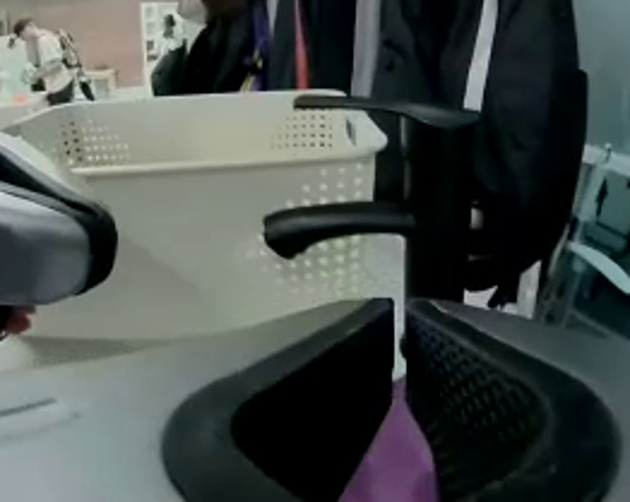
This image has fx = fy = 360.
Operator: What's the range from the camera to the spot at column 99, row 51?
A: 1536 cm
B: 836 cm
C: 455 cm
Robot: C
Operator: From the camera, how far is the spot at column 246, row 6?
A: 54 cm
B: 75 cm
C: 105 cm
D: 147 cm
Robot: B
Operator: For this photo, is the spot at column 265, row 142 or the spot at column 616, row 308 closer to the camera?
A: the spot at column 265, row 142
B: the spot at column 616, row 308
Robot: A
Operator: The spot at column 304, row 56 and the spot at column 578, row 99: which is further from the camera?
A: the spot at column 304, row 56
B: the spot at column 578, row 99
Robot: A
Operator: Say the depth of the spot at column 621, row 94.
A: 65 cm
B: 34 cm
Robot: A
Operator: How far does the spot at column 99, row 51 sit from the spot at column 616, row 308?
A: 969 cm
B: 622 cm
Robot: B
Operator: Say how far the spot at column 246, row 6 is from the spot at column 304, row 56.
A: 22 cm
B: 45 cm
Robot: A
